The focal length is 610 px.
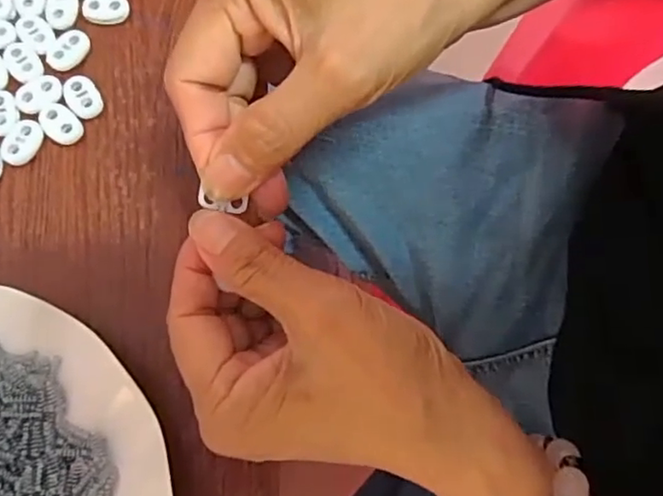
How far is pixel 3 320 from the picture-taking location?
229 mm

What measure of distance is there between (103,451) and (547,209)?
0.934 ft

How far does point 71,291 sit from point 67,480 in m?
0.078

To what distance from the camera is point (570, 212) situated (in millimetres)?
382

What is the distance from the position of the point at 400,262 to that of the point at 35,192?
0.234 m

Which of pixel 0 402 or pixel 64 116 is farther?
pixel 64 116

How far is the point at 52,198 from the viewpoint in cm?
26.8

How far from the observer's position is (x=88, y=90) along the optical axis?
27.8 cm

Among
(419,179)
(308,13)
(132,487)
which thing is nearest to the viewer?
(308,13)

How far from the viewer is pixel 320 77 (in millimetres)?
193

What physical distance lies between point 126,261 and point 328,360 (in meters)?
0.121

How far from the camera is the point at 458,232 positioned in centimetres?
38.2

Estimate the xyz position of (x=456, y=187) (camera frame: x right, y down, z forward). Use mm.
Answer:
(74, -36, 377)

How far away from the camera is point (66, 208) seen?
26.8cm

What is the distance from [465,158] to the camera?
0.376 m

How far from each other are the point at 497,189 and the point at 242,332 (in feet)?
0.728

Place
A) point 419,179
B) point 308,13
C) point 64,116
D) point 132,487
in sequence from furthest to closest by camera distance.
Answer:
point 419,179, point 64,116, point 132,487, point 308,13

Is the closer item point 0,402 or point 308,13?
point 308,13

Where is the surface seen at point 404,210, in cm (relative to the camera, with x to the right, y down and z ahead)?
(4.4, -2.3, 38.5)

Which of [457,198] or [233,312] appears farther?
[457,198]

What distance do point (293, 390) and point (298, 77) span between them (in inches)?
3.95

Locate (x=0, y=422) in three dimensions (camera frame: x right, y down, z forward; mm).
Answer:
(-126, 67, 222)

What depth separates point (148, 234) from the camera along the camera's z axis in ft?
0.876
